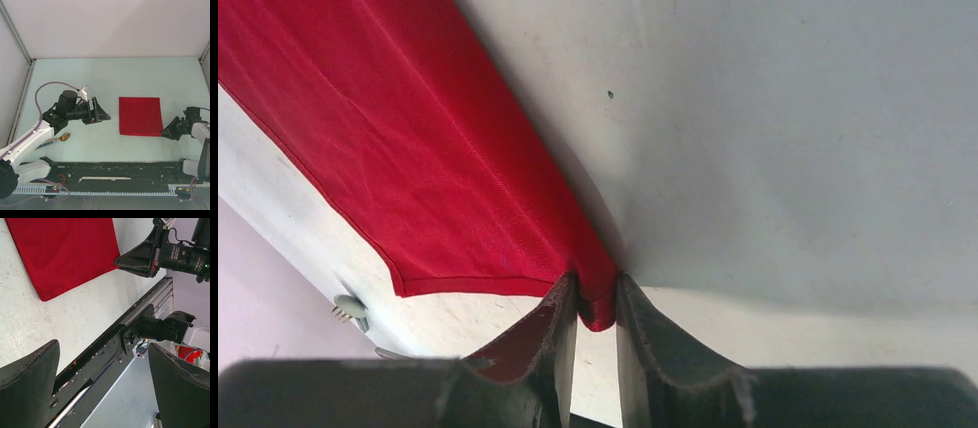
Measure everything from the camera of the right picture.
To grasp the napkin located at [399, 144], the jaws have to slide left.
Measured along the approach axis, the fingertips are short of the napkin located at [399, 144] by 61 mm.
